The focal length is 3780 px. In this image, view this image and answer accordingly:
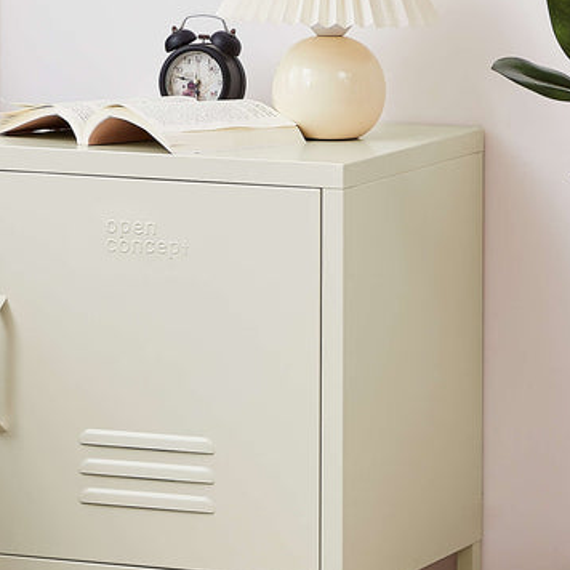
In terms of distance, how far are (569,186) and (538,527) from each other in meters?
0.39

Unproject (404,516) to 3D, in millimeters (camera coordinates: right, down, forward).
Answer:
(122, 236, 3872)

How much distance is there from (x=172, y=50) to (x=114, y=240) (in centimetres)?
46

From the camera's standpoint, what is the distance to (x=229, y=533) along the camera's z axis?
3.72 meters

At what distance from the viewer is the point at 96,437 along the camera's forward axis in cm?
378

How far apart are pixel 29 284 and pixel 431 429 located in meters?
0.47

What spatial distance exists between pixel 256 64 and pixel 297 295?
28.1 inches

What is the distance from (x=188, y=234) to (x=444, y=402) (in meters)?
0.46

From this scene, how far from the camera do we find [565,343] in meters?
4.13

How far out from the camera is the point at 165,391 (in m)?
3.73

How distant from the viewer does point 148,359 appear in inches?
147

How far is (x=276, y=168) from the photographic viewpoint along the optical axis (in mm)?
3599

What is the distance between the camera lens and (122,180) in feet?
12.2

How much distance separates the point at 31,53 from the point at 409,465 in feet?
2.72

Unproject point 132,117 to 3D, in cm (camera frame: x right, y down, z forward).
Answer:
(-15, -17, 374)

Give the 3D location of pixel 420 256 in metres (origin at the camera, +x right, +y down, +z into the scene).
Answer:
(0.14, -0.03, 3.88)

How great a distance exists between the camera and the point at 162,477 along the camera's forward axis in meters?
3.75

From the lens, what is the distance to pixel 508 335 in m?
4.17
